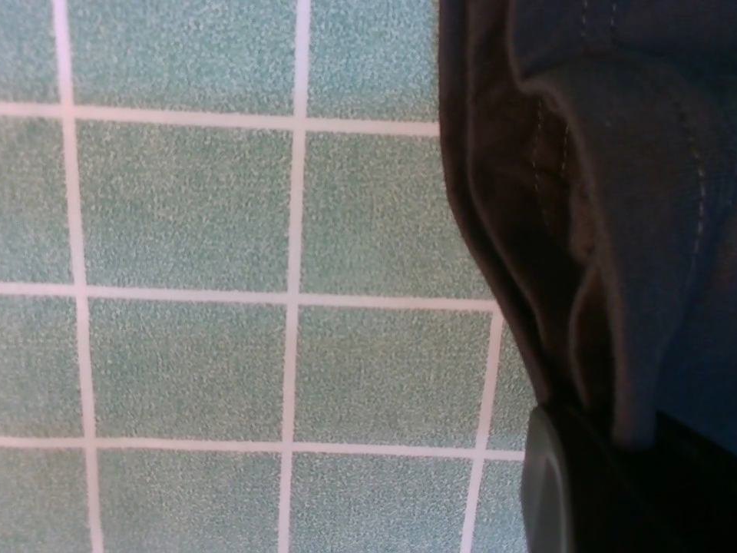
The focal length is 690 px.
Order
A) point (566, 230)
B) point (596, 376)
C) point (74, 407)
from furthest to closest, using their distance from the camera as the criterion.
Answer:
point (74, 407) → point (566, 230) → point (596, 376)

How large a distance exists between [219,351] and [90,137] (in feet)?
0.179

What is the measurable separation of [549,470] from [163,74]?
0.104 meters

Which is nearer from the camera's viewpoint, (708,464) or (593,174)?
(708,464)

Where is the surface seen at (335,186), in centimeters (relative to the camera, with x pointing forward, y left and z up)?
(14.9, 0.7, 1.9)

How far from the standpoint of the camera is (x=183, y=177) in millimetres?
146

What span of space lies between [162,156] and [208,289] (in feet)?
0.102

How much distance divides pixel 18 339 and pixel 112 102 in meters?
0.059

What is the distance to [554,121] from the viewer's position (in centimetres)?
13.8

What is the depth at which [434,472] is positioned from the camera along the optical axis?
0.574ft

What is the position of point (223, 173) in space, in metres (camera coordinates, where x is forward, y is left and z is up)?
(0.146, 0.031, 0.022)

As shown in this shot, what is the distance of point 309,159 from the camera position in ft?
0.481

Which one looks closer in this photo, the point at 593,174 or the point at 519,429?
the point at 593,174

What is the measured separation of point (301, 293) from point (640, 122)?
7.6 cm

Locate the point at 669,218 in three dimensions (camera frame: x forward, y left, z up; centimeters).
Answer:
(12.4, -5.2, 1.0)

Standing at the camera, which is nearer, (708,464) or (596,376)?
(708,464)

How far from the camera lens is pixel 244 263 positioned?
0.502 ft

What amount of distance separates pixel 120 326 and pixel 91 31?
64mm

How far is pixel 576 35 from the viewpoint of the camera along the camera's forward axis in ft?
0.446

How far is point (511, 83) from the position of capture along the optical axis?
138 millimetres

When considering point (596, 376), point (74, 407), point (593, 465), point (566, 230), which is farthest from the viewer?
point (74, 407)

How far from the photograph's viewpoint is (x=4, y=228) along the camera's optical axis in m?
0.146

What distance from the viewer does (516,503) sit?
179 millimetres
